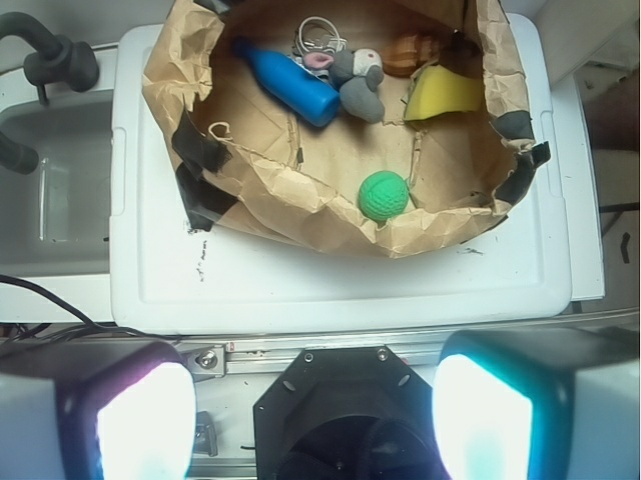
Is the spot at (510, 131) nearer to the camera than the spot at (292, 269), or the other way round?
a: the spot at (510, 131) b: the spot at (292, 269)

a: the spot at (510, 131)

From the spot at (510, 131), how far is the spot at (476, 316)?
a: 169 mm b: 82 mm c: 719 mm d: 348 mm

a: 169 mm

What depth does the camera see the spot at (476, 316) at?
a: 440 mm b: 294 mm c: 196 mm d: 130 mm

b: 294 mm

